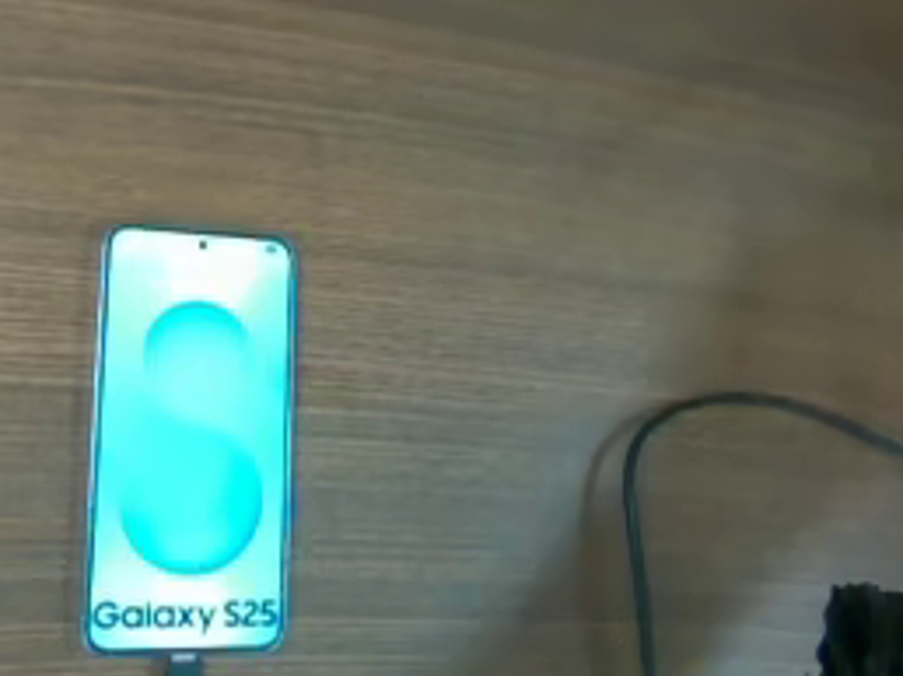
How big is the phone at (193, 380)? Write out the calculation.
True size ≈ 14.4 cm
Opposite edges: (185, 648), (198, 232)
Size in the image = √((198 - 185)² + (648 - 232)²) = 416 px
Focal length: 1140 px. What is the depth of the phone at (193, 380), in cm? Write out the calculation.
Depth = focal length · true size / size in the image = 1140 · 14.4 / 416 = 39.5 cm
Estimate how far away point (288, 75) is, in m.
0.444
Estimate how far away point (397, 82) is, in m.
0.460
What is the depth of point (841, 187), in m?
0.531
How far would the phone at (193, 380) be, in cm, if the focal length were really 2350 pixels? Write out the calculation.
Depth = focal length · true size / size in the image = 2350 · 14.4 / 416 = 81.3 cm
